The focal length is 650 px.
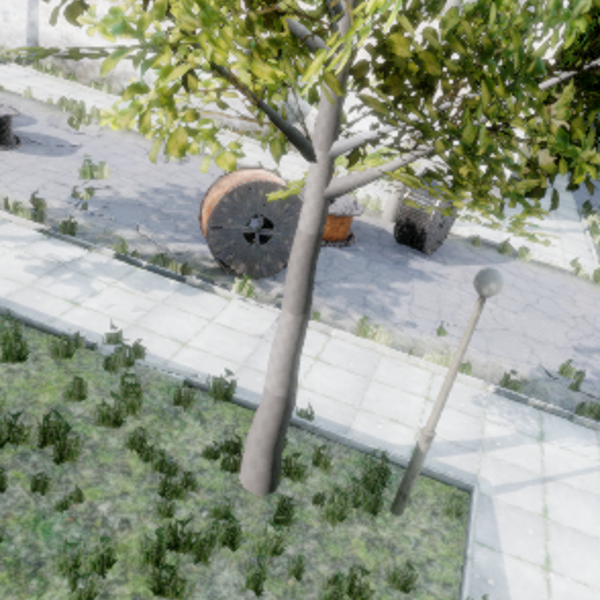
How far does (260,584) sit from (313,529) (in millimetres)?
1268

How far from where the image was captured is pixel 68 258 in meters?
12.5

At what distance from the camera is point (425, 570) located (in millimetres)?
7460

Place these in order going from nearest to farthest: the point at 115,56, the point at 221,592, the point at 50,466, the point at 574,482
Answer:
the point at 115,56, the point at 221,592, the point at 50,466, the point at 574,482

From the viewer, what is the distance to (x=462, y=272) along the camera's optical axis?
16943mm

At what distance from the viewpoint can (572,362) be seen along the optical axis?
13560 millimetres

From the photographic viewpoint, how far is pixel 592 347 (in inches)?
570

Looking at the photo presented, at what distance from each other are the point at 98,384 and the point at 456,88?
6158 mm

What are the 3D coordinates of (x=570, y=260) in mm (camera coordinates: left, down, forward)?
(-8436, -1172, 20219)

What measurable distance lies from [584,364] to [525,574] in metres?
7.00

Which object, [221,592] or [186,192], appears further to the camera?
[186,192]

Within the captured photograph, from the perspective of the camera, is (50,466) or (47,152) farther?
(47,152)

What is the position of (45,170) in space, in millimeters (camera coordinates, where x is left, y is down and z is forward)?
(6259, -3138, 16569)

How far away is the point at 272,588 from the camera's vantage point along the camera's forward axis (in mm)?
6767

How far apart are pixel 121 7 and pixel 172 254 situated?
862cm

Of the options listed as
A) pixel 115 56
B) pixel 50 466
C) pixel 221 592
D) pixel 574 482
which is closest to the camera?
pixel 115 56

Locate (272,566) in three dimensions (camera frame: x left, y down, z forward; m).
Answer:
(0.30, 2.96, 7.03)

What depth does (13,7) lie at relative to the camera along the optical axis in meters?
25.7

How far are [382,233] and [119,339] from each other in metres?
10.3

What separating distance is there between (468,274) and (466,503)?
355 inches

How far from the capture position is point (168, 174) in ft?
60.8

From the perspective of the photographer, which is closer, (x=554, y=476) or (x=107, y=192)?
(x=554, y=476)

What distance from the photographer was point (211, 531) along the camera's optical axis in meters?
7.02
